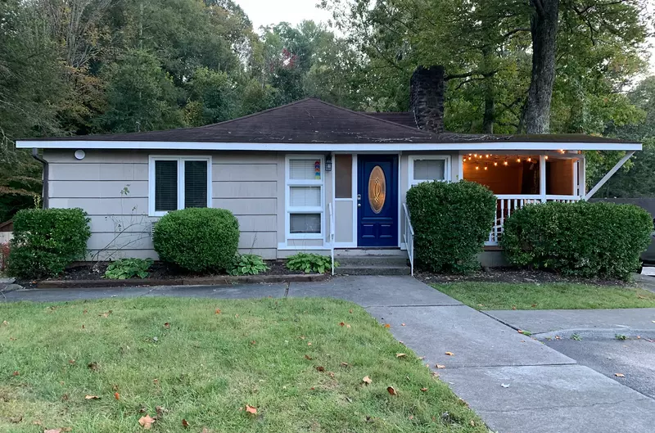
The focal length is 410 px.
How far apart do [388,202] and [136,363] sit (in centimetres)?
635

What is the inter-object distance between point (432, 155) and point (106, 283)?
22.2 feet

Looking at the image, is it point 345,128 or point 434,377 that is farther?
point 345,128

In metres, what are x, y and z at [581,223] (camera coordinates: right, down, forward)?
(4.74, 0.14, 7.58)

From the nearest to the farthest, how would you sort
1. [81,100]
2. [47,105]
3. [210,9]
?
[47,105] < [81,100] < [210,9]

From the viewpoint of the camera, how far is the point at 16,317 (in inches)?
185

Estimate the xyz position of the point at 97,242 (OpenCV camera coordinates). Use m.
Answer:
(-4.59, 0.52, 8.10)

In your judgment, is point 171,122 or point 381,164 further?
point 171,122

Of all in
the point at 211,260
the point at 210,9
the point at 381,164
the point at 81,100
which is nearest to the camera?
the point at 211,260

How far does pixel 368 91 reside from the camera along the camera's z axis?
77.6ft

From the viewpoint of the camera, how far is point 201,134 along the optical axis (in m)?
8.34

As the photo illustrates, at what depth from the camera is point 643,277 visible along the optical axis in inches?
348

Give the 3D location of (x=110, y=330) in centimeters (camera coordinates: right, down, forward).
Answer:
(-220, 115, 412)

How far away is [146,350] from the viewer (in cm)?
352

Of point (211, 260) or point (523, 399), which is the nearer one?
point (523, 399)

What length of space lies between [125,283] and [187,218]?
5.34 ft

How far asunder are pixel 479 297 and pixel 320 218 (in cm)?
365

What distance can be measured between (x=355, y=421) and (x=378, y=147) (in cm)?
628

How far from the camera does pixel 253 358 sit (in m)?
3.36

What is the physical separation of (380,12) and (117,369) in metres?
21.7

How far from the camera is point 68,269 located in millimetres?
7824

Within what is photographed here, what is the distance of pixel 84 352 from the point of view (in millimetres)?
3471

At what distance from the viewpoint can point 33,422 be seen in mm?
2381
